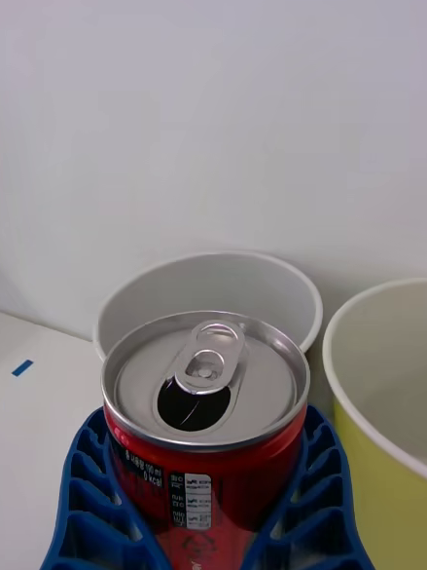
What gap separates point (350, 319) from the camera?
1.084ft

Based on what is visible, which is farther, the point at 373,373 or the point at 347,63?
the point at 373,373

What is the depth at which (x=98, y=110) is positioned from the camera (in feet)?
1.370

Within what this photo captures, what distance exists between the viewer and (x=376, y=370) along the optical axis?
367 mm

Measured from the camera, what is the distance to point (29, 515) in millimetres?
438

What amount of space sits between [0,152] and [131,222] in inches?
8.96

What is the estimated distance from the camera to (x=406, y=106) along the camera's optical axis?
11.52 inches

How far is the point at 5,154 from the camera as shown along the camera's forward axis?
521 mm

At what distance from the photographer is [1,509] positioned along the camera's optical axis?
0.448 m

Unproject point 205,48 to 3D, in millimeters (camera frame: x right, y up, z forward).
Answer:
(-7, 212, 337)

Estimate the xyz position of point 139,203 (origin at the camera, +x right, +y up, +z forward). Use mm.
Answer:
(-90, 99, 460)

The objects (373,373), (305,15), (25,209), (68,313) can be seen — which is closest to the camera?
(305,15)

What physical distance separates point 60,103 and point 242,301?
0.311 metres

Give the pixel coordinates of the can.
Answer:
(206, 453)

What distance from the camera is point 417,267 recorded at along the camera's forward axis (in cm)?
35.0

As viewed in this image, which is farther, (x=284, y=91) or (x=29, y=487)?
(x=29, y=487)

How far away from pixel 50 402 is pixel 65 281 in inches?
7.56

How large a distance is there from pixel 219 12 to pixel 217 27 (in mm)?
11
